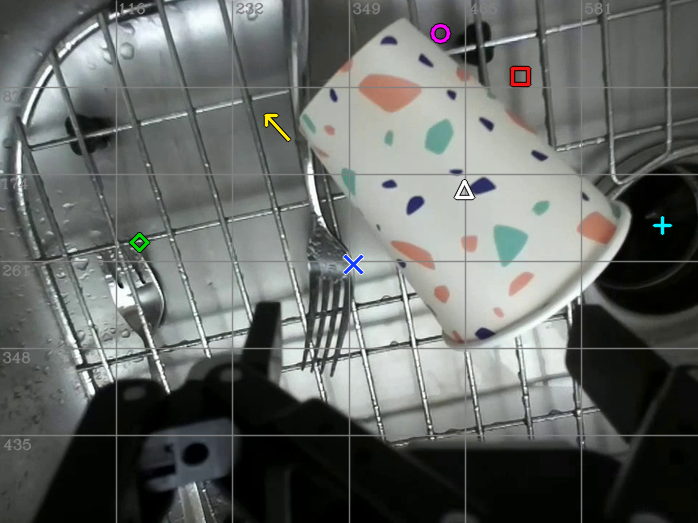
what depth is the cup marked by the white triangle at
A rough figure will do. 18 cm
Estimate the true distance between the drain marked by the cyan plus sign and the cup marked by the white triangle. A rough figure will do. 23 cm
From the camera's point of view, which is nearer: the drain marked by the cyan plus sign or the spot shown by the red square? the spot shown by the red square
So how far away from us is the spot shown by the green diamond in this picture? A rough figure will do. 28 cm
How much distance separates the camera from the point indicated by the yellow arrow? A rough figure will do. 26 cm
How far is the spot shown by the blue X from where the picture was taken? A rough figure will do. 29 cm
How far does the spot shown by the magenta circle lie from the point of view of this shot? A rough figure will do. 25 cm
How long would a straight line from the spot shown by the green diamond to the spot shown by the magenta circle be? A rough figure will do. 18 cm
